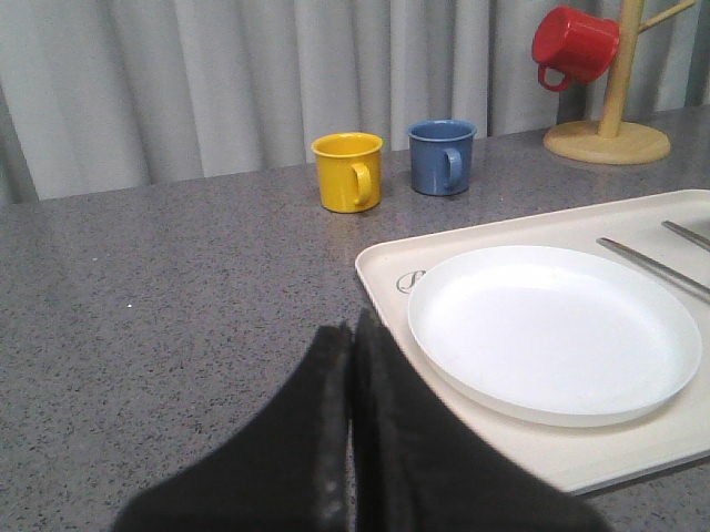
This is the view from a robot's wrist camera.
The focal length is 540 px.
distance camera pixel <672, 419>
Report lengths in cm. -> 31.0
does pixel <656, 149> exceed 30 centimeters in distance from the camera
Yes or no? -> yes
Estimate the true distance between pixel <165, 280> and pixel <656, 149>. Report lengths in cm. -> 59.1
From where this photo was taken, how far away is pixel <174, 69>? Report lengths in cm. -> 65.6
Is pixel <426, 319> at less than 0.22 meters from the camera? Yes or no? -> no
